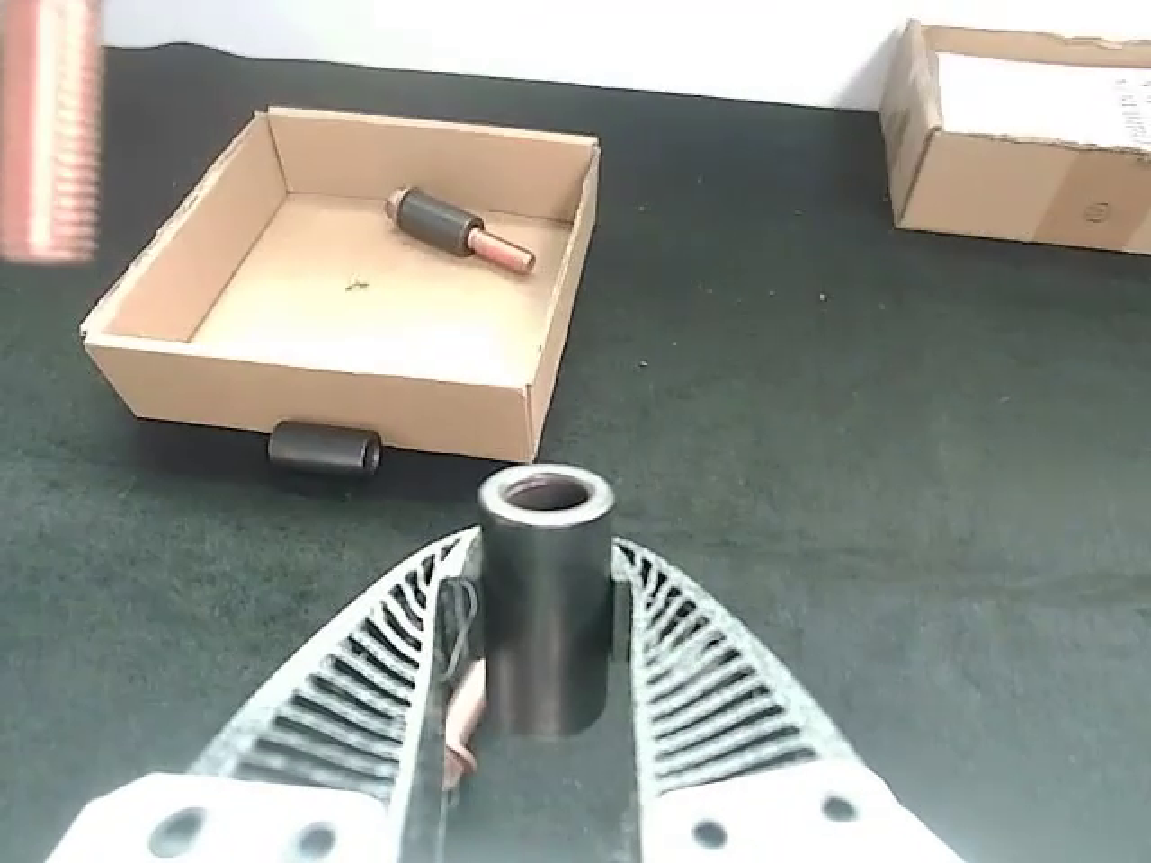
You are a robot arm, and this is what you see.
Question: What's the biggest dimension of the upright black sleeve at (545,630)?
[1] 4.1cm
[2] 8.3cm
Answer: [1] 4.1cm

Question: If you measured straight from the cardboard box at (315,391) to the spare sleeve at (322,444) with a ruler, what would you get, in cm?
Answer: 2.0cm

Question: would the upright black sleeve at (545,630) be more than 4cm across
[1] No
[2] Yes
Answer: [1] No

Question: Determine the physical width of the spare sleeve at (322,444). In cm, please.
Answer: 1.7cm

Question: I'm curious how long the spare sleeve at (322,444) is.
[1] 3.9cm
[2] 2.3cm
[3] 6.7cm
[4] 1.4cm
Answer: [1] 3.9cm

